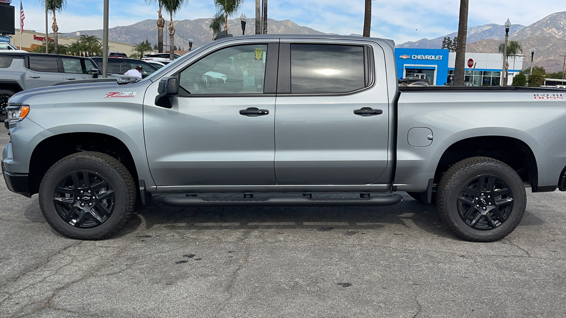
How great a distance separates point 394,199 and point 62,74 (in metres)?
13.0

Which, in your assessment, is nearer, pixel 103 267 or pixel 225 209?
pixel 103 267

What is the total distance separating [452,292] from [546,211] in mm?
3201

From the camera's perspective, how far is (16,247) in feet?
16.0

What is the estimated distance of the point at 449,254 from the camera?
15.8ft

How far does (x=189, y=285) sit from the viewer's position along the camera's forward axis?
4.05m

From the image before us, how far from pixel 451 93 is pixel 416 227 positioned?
4.89ft

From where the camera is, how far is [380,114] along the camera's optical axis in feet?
16.2

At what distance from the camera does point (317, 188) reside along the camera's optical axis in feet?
16.7

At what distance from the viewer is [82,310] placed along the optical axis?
3.61 metres

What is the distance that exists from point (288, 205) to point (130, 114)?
1.67 metres

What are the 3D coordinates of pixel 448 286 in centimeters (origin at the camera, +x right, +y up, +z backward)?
(125, -97, -408)

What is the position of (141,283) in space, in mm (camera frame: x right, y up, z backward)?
(-1067, -942, -4091)

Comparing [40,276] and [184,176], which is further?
[184,176]

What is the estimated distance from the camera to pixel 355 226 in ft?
18.6

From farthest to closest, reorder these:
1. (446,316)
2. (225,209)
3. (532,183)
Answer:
(225,209) > (532,183) > (446,316)

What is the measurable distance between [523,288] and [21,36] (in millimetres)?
86636

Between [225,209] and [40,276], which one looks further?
[225,209]

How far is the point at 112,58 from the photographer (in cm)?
1840

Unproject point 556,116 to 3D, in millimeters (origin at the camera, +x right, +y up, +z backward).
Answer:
(2538, 395, -4991)

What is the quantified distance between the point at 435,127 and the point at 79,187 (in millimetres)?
3325

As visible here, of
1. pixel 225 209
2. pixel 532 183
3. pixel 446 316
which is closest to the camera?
pixel 446 316

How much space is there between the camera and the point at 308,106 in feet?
16.2
